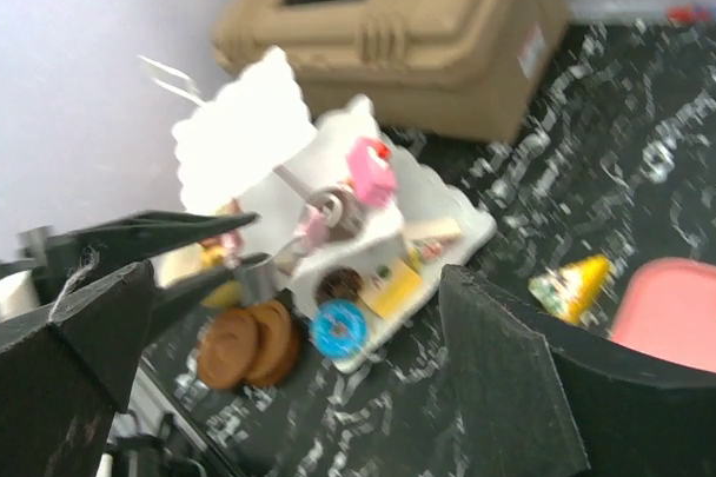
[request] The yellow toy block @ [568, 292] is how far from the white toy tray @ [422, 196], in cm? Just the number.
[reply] 22.9
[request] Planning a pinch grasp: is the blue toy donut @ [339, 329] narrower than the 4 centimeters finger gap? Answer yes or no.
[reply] no
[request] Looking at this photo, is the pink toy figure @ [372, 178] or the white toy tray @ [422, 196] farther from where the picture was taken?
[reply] white toy tray
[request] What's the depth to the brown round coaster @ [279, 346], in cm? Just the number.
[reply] 64.7
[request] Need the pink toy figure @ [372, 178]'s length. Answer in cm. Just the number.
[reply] 7.2
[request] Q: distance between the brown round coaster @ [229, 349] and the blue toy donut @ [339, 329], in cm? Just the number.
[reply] 18.2
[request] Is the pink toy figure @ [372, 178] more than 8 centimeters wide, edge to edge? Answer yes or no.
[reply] no
